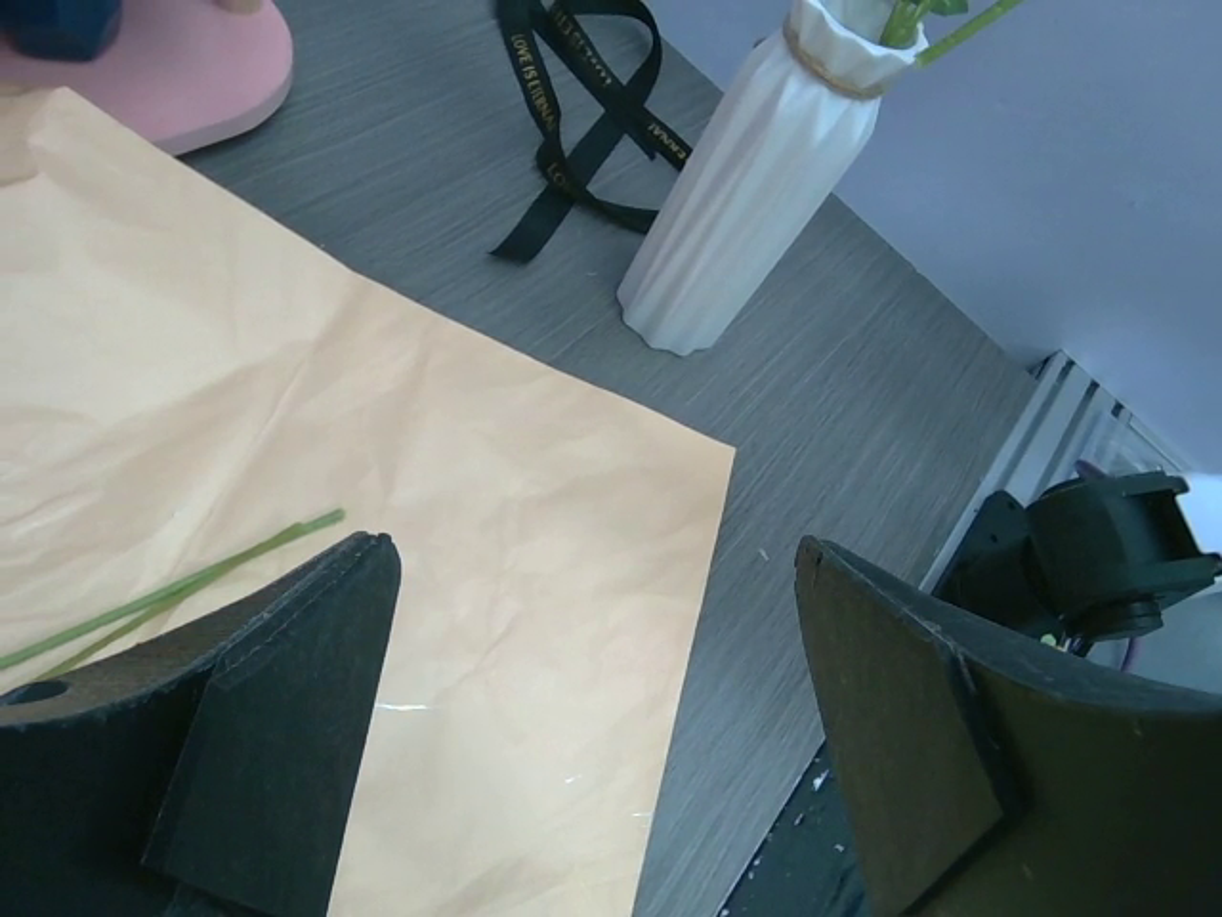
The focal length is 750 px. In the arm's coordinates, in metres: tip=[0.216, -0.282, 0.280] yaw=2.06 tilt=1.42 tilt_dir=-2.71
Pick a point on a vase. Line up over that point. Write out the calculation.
Vase: at (791, 125)
Spot straight below the gripper: (428, 758)
Gap right in the image: about 0.121 m
Gap up in the image: about 0.271 m
Image right, in the arm's axes = (cos(yaw), sin(yaw)) = (cos(2.06), sin(2.06)) = (-0.470, 0.883)
Image up, in the arm's axes = (-sin(yaw), cos(yaw)) = (-0.883, -0.470)
Move = gap right * image right + gap up * image up = 0.121 * (-0.470, 0.883) + 0.271 * (-0.883, -0.470) = (-0.296, -0.021) m
New position = tip + move = (0.216, -0.282) + (-0.296, -0.021) = (-0.080, -0.303) m
Length of the move = sqrt((-0.296)^2 + (-0.021)^2) = 0.297 m
Already lined up (within 0.02 m)? 0.297 >= 0.02, so no
